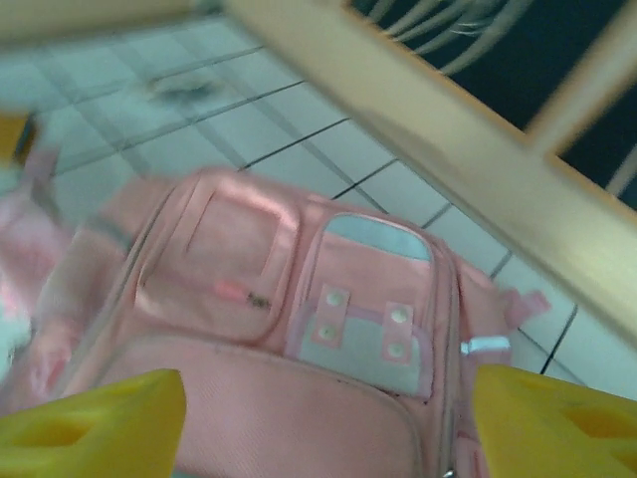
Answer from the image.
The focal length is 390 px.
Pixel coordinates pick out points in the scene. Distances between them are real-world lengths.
Next, the distance between the point at 613,323 and the point at 570,134. A rough figure will do. ~9 inches
For my depth test, please say which of the point at 570,134 and the point at 254,420 is the farther object. the point at 570,134
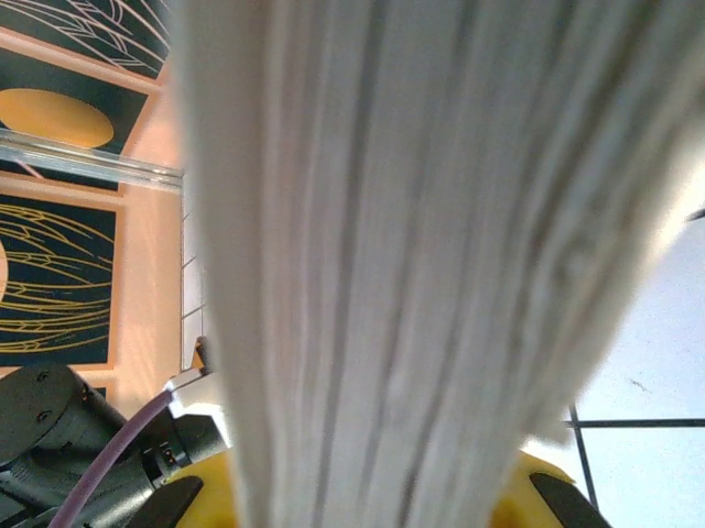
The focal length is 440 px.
Next, the distance between the point at 68,73 and the point at 75,266. A rough figure will do. ~14 inches
For my depth test, please say which of the point at 108,172 and the point at 642,466 is the farther object. the point at 108,172
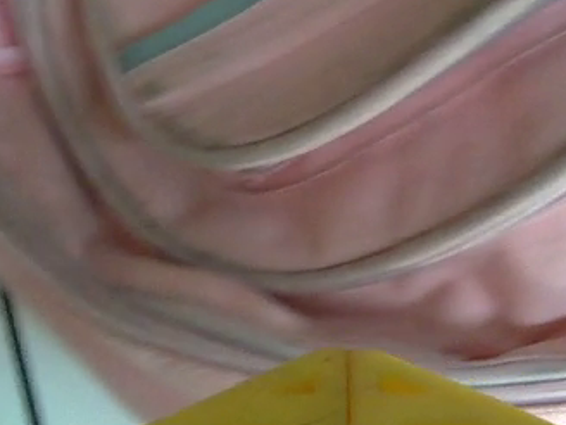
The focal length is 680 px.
Next, the distance between the point at 12,135 and the point at 394,211. A rough figure will do. ~5 inches
For my depth test, please say which of the point at 289,374 and the point at 259,178 is the farther object. the point at 259,178
